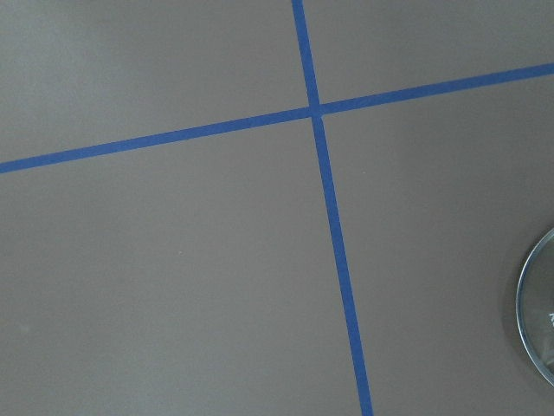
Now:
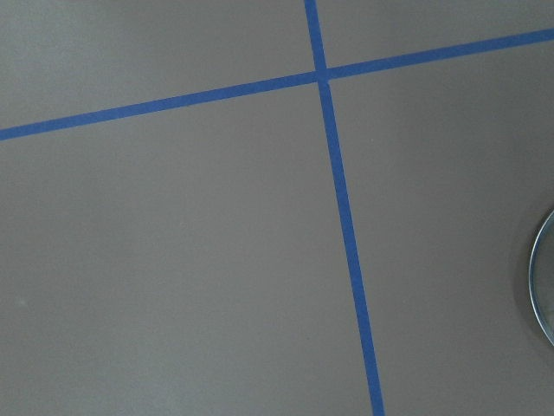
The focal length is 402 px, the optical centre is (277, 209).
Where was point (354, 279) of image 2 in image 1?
[347, 307]
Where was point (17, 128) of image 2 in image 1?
[23, 161]
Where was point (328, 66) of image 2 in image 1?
[322, 102]
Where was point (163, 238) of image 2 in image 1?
[162, 267]
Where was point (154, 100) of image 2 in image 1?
[154, 135]
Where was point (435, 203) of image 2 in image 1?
[425, 234]
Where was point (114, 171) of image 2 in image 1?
[116, 202]
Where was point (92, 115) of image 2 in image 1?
[95, 148]
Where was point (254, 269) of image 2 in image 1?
[249, 297]
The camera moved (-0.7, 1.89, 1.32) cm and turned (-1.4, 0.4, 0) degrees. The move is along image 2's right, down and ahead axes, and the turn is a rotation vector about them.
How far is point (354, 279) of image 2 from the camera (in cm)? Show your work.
Match in image 1: (347, 307)
Lens distortion: small
Corrected for the turn = (347, 307) rotated by (1.4, -0.4, 0) degrees = (344, 297)
Disparity in y = 297 - 279 = 18 px
Pixels from centre = 297 - 209 = 88 px
Depth = (focal length * move down - pixels from centre * move ahead) / disparity = (402 * 1.89 - 88 * 1.32) / 18 = (759.78 - 116.16) / 18 = 643.62 / 18 = 35.8 cm
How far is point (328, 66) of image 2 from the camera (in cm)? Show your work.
Match in image 1: (322, 102)
Lens distortion: small
Corrected for the turn = (322, 102) rotated by (1.4, -0.4, 0) degrees = (319, 91)
Disparity in y = 91 - 66 = 25 px
Pixels from centre = 91 - 209 = -118 px
Depth = (focal length * move down - pixels from centre * move ahead) / disparity = (402 * 1.89 - (-118) * 1.32) / 25 = (759.78 - (-155.76)) / 25 = 915.54 / 25 = 36.6 cm
